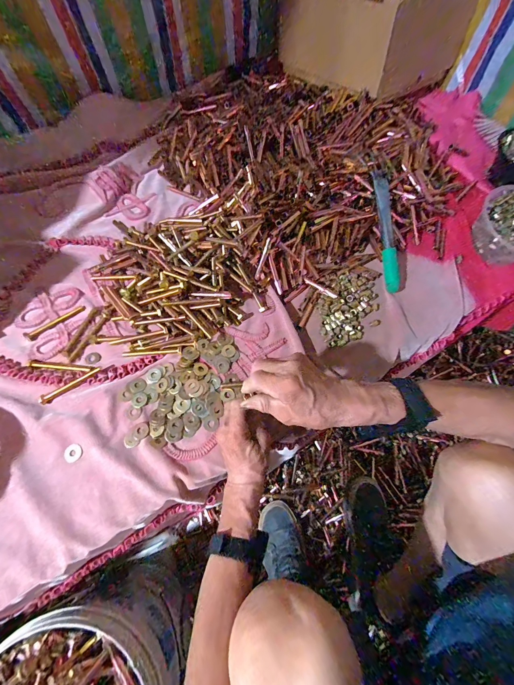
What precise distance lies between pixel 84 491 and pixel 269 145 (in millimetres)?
819

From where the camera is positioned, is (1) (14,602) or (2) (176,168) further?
(2) (176,168)

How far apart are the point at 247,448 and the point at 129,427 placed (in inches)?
7.83

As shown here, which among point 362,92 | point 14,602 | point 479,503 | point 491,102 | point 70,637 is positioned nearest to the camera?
point 479,503

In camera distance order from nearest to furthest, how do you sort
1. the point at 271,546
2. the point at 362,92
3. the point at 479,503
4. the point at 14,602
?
the point at 479,503 < the point at 14,602 < the point at 271,546 < the point at 362,92

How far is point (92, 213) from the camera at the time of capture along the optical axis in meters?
0.637

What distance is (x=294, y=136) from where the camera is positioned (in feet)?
2.318

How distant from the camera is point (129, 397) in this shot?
476mm

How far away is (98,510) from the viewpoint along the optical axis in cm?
41.0

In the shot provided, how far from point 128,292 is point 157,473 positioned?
0.325 m

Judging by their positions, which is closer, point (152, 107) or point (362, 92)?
point (362, 92)

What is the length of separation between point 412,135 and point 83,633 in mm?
1158

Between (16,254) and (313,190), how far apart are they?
630mm

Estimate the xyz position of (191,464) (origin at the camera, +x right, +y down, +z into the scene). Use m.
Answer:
(-0.100, 0.187, 0.437)

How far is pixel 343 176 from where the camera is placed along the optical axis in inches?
24.61

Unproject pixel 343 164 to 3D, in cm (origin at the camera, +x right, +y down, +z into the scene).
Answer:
(19.2, -39.2, 63.0)

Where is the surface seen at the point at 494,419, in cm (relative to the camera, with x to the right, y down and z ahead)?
(27.6, 9.0, 33.2)

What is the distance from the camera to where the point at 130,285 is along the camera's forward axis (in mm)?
546

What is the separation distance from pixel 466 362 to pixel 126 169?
1106 millimetres

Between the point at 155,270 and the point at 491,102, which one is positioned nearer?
the point at 155,270

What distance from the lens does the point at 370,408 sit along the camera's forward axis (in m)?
0.337

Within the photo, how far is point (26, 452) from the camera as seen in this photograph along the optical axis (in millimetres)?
440

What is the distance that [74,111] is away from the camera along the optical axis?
786mm
